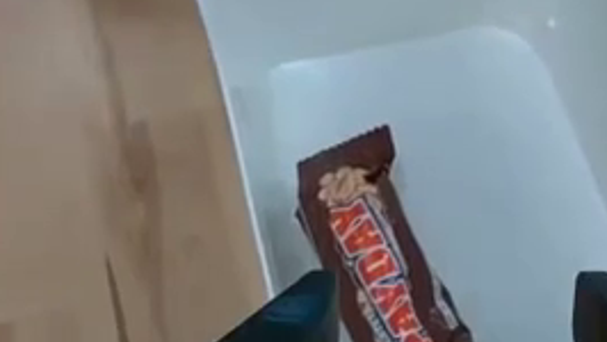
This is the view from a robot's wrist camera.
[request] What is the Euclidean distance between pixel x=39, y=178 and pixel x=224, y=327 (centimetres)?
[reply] 8.8 cm
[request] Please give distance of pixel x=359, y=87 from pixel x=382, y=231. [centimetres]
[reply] 7.7 cm
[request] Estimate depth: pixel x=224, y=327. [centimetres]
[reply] 25.6 cm
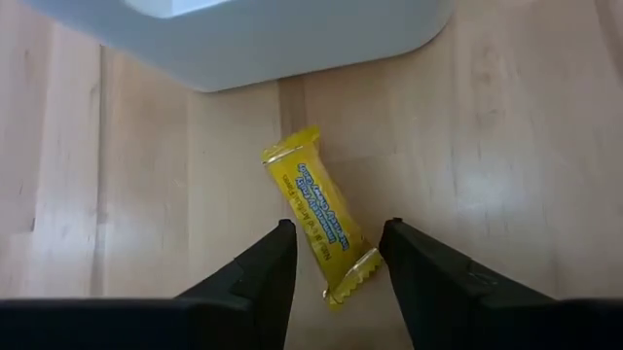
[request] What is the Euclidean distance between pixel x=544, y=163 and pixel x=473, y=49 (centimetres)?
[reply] 4.7 cm
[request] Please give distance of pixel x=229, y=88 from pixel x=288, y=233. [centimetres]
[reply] 7.5 cm
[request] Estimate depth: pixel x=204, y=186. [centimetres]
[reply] 13.1 cm
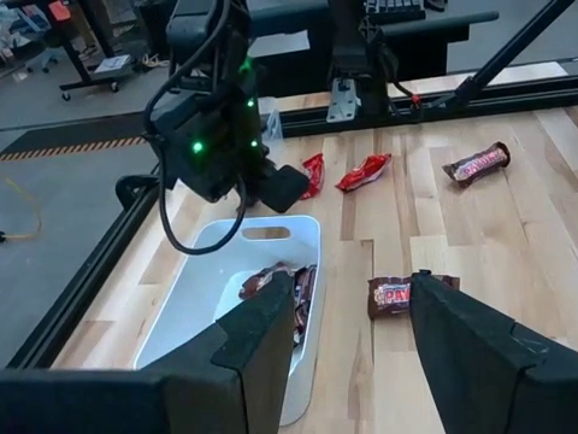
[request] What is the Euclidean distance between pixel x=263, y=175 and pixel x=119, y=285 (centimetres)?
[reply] 23.9 cm
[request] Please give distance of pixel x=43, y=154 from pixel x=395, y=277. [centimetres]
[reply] 340.9 cm
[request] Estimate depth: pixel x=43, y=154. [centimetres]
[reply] 311.6 cm
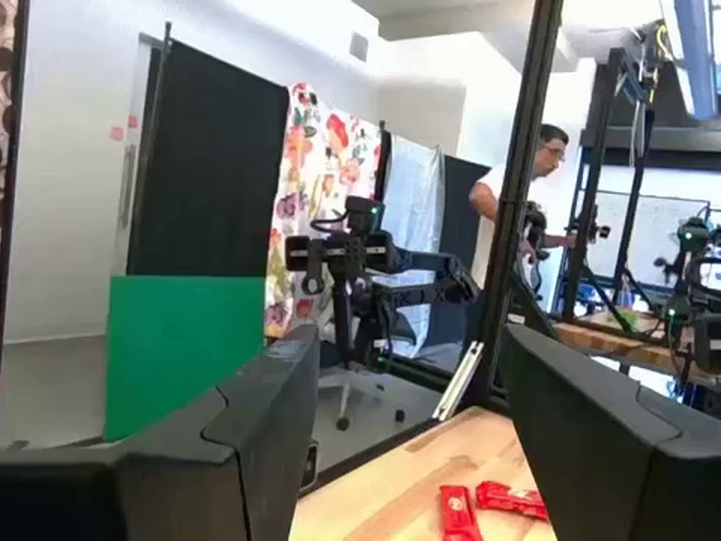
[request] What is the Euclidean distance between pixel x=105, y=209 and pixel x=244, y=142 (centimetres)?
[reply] 80.5 cm
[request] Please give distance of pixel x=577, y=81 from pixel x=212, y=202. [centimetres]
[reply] 273.6 cm
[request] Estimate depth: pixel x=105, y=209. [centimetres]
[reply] 256.7 cm
